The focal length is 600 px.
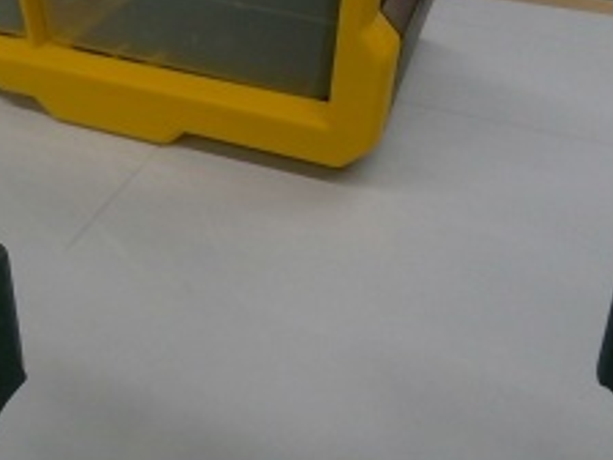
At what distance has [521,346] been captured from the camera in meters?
0.166

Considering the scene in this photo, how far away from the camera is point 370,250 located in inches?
7.52

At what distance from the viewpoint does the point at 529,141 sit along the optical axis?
248mm

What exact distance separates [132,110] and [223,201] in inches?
1.98

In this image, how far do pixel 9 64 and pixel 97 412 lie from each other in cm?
14.8

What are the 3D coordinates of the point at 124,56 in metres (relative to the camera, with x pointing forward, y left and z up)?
(0.218, 0.068, 0.064)

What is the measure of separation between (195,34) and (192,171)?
0.155 ft

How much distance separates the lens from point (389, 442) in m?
0.141

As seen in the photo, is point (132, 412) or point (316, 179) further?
point (316, 179)

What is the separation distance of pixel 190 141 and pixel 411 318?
0.111m

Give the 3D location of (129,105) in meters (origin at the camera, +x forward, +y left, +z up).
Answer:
(0.214, 0.065, 0.045)

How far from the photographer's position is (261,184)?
0.211 m

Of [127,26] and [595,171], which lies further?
[595,171]

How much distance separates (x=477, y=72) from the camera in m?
0.292

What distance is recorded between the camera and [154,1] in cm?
20.1

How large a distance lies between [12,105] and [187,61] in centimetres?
8.5

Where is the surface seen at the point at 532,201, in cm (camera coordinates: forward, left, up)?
(21.7, -7.9, 1.0)

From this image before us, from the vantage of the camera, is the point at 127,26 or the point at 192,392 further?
the point at 127,26

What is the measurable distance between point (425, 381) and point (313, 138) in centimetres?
8.8

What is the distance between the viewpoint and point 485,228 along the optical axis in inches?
8.02

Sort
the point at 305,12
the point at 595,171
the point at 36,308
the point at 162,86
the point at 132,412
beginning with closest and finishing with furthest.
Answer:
the point at 132,412, the point at 36,308, the point at 305,12, the point at 162,86, the point at 595,171

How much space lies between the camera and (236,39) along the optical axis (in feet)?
0.657

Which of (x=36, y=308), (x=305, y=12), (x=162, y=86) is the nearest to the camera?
(x=36, y=308)
